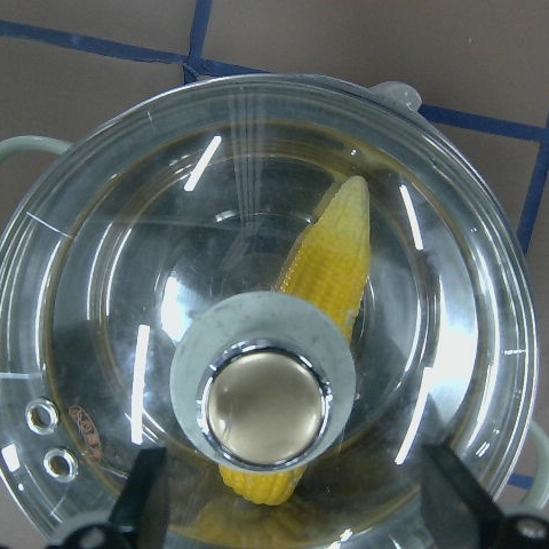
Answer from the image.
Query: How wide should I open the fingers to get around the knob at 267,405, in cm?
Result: 3.9
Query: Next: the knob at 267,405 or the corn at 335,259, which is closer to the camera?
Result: knob
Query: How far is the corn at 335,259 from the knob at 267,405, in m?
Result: 0.117
